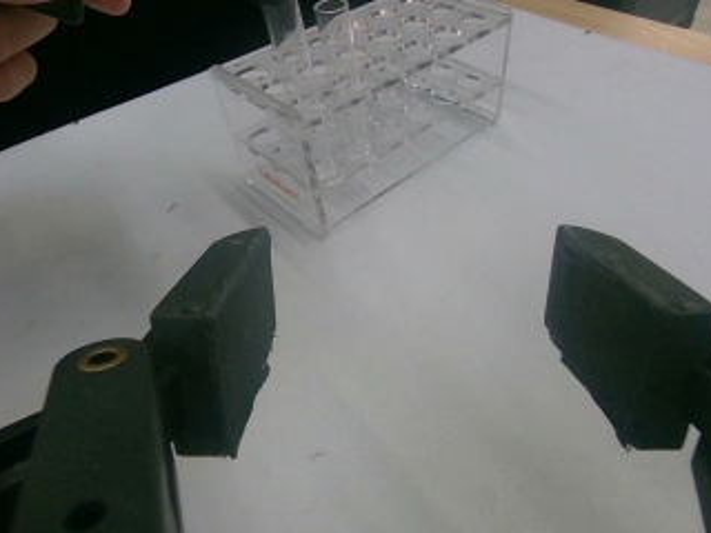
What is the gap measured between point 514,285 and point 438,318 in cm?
4.1

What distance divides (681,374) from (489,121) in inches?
10.90

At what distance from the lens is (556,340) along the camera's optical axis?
0.318ft

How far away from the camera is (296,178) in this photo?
0.820 feet

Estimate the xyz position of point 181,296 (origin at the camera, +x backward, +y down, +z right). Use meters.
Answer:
(-0.077, 0.005, -0.027)

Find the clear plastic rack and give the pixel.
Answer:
(374,101)

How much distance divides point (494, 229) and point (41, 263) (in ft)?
0.821

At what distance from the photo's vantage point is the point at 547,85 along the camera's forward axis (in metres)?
0.348

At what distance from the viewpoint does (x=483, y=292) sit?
228 mm

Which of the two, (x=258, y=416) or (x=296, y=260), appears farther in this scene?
(x=296, y=260)

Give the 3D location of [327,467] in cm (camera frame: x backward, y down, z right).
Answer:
(-18.2, 7.6, -1.0)

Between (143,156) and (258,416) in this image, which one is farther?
(143,156)

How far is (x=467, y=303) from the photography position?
0.739 ft

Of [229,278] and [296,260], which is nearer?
[229,278]

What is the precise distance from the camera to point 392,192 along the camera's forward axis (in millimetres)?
284

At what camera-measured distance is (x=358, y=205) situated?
0.898 ft

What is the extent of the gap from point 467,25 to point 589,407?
0.211 meters

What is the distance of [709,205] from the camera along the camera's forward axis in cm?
24.9
